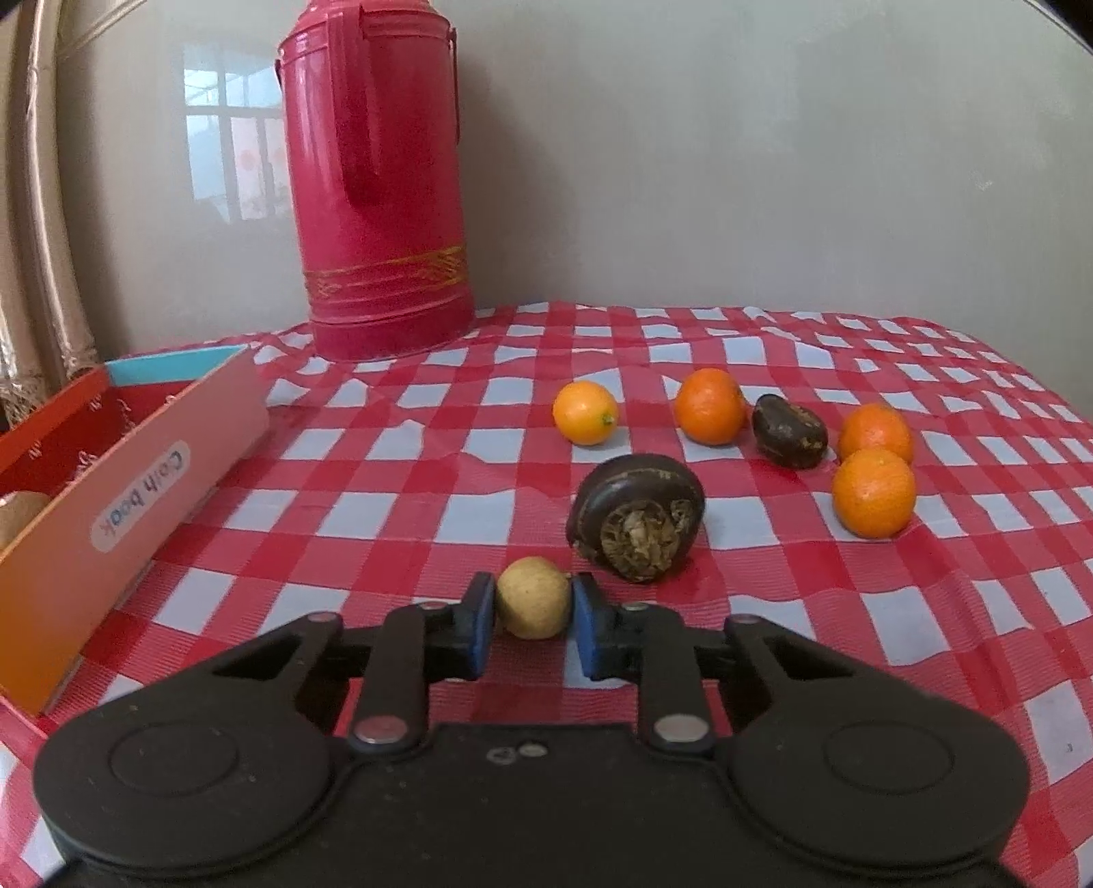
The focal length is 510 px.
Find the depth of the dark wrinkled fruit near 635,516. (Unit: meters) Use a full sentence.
The dark wrinkled fruit near 635,516 sits 0.163 meters from the camera.
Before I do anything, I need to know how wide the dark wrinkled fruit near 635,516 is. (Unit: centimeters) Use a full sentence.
The real-world width of the dark wrinkled fruit near 635,516 is close to 4.4 centimeters.
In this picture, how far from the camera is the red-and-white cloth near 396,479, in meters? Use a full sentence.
From where the picture was taken, the red-and-white cloth near 396,479 is about 0.245 meters away.
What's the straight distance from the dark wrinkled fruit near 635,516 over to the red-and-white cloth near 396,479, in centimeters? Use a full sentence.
As the crow flies, the dark wrinkled fruit near 635,516 to the red-and-white cloth near 396,479 is 13.0 centimeters.
